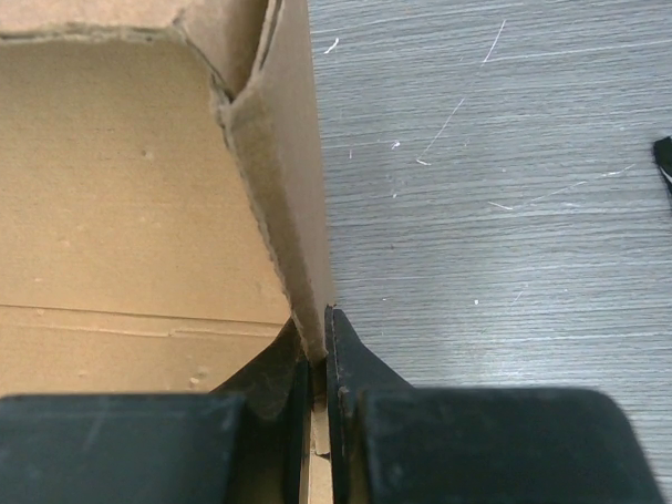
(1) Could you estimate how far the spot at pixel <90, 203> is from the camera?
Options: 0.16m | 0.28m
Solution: 0.16m
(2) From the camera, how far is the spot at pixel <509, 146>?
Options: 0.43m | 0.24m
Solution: 0.24m
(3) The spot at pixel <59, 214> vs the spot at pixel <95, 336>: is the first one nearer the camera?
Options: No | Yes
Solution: Yes
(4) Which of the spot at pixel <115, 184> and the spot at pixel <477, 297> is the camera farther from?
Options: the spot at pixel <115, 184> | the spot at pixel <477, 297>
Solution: the spot at pixel <477, 297>
